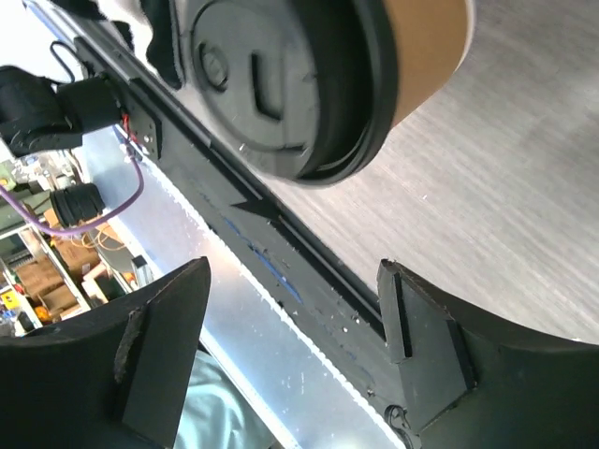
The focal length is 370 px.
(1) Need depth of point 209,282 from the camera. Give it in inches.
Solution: 6.0 inches
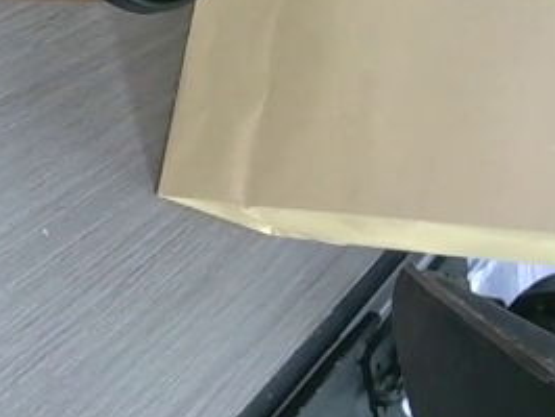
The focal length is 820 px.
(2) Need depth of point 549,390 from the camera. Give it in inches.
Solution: 3.6 inches
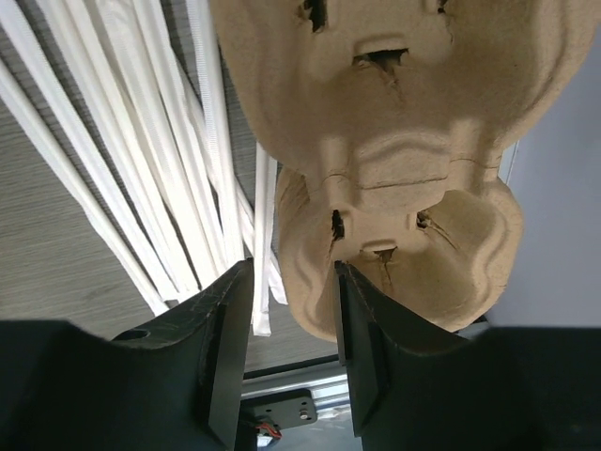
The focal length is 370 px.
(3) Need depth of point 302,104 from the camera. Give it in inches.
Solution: 4.9 inches
